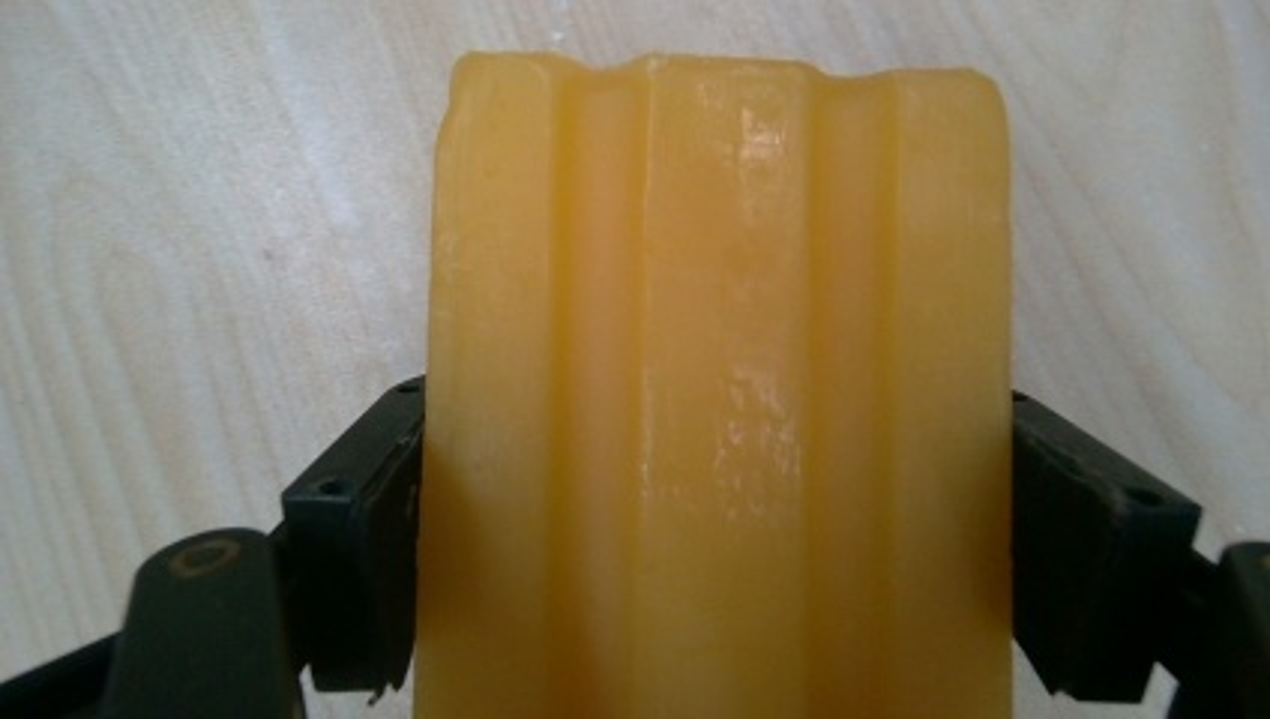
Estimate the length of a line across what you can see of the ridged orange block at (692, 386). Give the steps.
Physical size ≈ 6.8 cm
Opposite edges: (426, 386), (1007, 386)
Size in the image = 1007 − 426 = 581 px
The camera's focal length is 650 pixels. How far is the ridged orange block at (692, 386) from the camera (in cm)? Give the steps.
Distance = focal length × physical size / size in the image = 650 × 6.8 / 581 = 7.6 cm
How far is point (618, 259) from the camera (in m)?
0.075
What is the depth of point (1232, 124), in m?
0.111
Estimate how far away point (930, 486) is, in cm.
7.5
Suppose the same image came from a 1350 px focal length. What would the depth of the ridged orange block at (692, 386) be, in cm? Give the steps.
Distance = focal length × physical size / size in the image = 1350 × 6.8 / 581 = 15.8 cm
